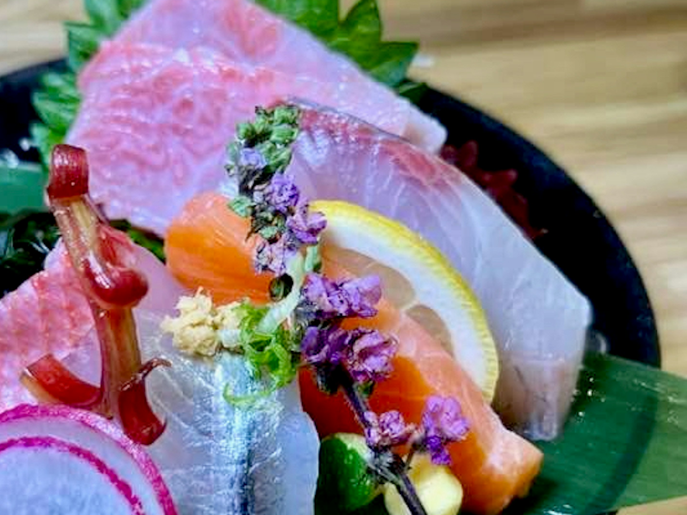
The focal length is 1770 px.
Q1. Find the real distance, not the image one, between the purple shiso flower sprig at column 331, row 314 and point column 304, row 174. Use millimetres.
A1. about 56 millimeters

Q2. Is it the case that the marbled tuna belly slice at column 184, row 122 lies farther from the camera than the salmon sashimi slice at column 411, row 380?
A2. yes

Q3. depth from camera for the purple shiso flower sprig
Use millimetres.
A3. about 256 millimeters

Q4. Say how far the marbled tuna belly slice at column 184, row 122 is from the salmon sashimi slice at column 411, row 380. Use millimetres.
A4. about 75 millimeters

